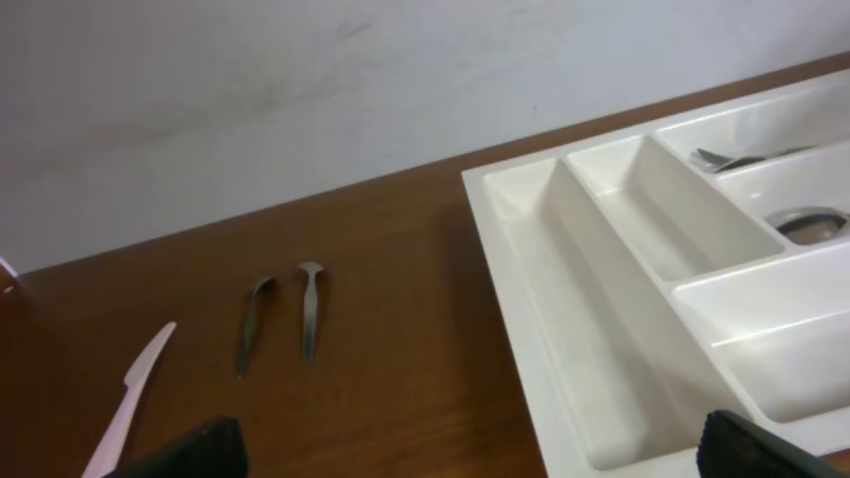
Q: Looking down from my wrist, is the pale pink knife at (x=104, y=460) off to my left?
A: Yes.
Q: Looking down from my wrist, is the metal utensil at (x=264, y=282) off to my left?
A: Yes.
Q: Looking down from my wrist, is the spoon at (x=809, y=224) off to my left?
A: No.
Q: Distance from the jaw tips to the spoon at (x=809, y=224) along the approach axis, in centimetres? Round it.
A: Roughly 26 centimetres.
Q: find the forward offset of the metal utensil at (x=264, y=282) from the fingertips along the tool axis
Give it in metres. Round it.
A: Estimated 0.34 metres.
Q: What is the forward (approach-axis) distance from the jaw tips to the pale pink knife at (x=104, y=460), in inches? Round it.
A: The pale pink knife at (x=104, y=460) is 7 inches ahead.
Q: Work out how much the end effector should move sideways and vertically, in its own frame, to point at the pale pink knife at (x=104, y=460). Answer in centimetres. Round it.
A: The in-plane displacement from the gripper axis to the pale pink knife at (x=104, y=460) amounts to 26 centimetres left and 19 centimetres down.
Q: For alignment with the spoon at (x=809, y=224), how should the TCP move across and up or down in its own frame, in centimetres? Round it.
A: To line the gripper up with the spoon at (x=809, y=224) in its own frame, it should move 24 centimetres right and 5 centimetres down.
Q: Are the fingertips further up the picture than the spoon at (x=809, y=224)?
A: No.
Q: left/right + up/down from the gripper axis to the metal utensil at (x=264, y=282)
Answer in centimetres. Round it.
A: Aligning the claw with the metal utensil at (x=264, y=282) in the gripper's own frame takes 21 centimetres left and 14 centimetres down.
